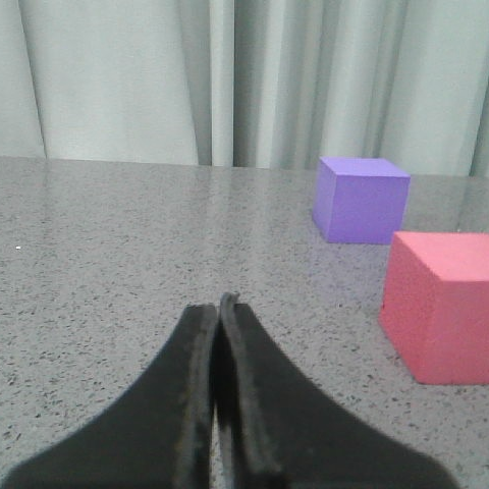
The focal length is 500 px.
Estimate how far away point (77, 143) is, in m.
0.648
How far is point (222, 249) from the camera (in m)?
0.402
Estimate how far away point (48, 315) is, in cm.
30.1
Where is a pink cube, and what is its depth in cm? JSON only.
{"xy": [460, 313], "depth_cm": 24.0}
